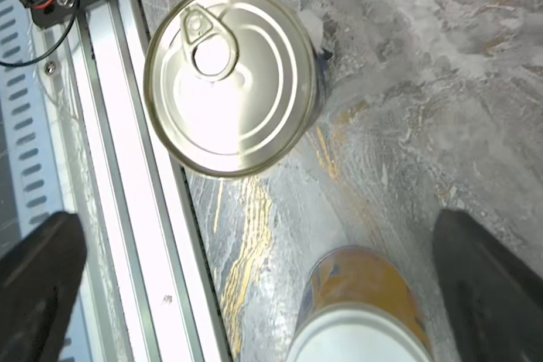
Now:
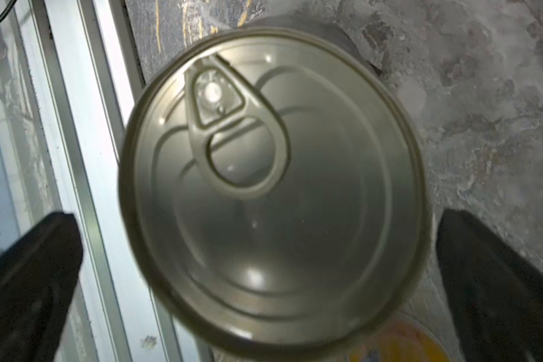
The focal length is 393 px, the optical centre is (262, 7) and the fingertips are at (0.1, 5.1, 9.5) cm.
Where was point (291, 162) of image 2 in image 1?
[239, 56]
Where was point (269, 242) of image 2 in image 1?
[230, 106]
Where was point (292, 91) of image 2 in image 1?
[239, 18]
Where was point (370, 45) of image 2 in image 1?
[324, 37]
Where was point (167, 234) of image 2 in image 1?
[171, 114]
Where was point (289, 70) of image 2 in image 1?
[236, 6]
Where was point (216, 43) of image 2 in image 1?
out of view
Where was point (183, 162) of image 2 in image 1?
[179, 69]
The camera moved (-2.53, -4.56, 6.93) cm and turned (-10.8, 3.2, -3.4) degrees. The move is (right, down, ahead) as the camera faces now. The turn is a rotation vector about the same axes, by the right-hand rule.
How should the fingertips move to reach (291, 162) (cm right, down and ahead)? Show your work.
Same point in image 1: (239, 56)
Lens distortion: small
Without the rotation = (239, 56) rotated by (10.8, -3.2, 3.4) degrees = (216, -20)
Disparity in y = -20 - 162 = -182 px
Pixels from centre = -20 - 7 = -27 px
Depth = (focal length · move down - pixels from centre · move ahead) / disparity = (393 · (-4.56) - (-27) · 6.93) / (-182) = (-1792.08 - (-187.11)) / (-182) = -1604.97 / (-182) = 8.8 cm
Right of the camera ≈ 0.6 cm
Down from the camera ≈ 3.2 cm
Offset = (right, down, depth) - fingertips = (0.6, 3.2, 8.8) - (0.1, 5.1, 9.5) = (0.5, -1.9, -0.7) cm
If I closed now, would that point be between the fingertips? no
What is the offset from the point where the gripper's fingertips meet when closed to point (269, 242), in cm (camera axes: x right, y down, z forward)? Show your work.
Same point in image 1: (230, 106)
Lens distortion: small
Without the rotation = (230, 106) rotated by (10.8, -3.2, 3.4) degrees = (205, 28)
Disparity in y = 28 - 242 = -214 px
Pixels from centre = 28 - 7 = 21 px
Depth = (focal length · move down - pixels from centre · move ahead) / disparity = (393 · (-4.56) - 21 · 6.93) / (-214) = (-1792.08 - 145.53) / (-214) = -1937.61 / (-214) = 9.1 cm
Right of the camera ≈ 0.2 cm
Down from the camera ≈ 5.1 cm
Offset = (right, down, depth) - fingertips = (0.2, 5.1, 9.1) - (0.1, 5.1, 9.5) = (0.1, 0.0, -0.4) cm
If I closed now, would that point be between the fingertips? yes
